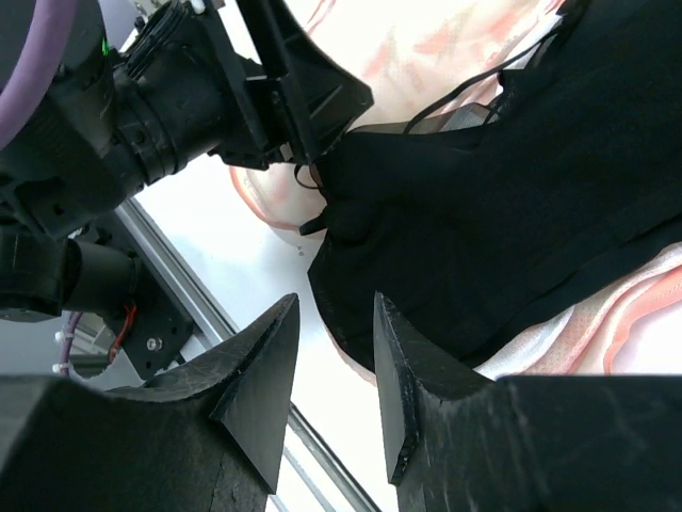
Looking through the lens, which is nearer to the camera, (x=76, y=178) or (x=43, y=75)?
(x=43, y=75)

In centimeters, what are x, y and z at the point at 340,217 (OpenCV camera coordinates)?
(-0.5, -2.2, 25.3)

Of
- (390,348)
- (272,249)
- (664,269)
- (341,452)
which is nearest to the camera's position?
(390,348)

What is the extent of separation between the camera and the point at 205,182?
398 mm

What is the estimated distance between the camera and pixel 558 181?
0.228m

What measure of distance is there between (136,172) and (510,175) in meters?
0.194

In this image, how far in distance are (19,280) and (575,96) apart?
0.370m

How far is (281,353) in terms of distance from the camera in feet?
0.390

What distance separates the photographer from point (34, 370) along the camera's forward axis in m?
0.446

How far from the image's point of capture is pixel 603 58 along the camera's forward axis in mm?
225

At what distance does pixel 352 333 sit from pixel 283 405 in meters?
0.136

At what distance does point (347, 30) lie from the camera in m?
0.345

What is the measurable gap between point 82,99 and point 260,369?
0.361ft

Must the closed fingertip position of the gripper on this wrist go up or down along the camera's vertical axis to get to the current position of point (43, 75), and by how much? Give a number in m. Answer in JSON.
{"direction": "up", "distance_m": 0.067}

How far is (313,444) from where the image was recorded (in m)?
0.298

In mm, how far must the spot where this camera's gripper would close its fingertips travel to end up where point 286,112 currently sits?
117

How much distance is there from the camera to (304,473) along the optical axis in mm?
295

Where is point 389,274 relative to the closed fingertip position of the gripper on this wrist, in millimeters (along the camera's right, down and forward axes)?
(29, -6, 101)

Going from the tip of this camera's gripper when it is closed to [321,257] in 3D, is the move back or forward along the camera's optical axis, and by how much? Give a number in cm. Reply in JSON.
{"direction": "forward", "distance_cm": 11.6}

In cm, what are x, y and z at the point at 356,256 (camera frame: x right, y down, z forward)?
(0.4, 0.2, 25.4)

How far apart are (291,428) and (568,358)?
0.194 m

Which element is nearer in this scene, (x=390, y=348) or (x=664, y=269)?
(x=390, y=348)

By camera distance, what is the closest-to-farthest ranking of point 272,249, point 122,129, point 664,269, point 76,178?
point 76,178 → point 122,129 → point 664,269 → point 272,249

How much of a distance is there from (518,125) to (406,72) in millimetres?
100

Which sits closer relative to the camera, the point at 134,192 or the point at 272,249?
the point at 134,192

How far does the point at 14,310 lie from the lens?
293 millimetres

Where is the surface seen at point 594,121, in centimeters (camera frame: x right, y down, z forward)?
(12.9, -7.0, 22.0)
